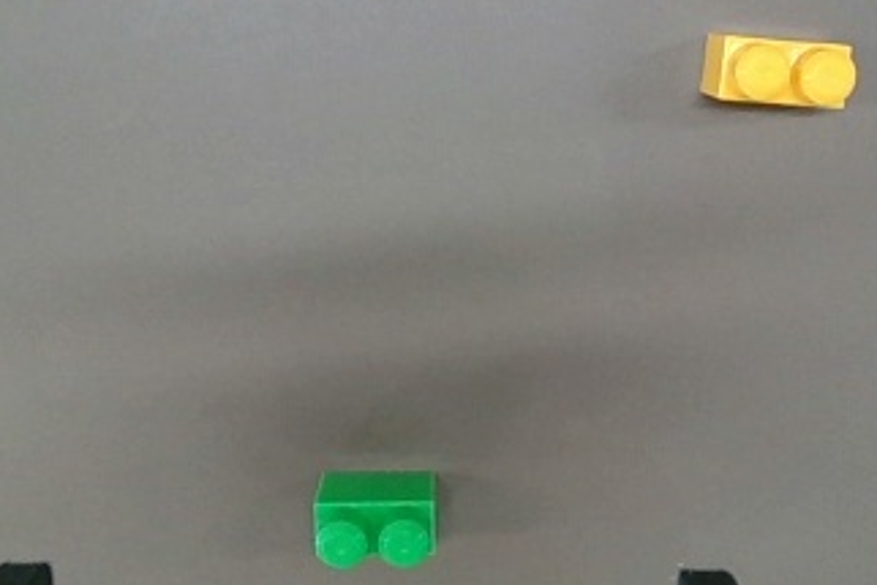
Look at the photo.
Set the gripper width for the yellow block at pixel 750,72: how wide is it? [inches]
1.2
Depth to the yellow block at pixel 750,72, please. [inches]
19.6
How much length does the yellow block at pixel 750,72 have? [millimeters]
69
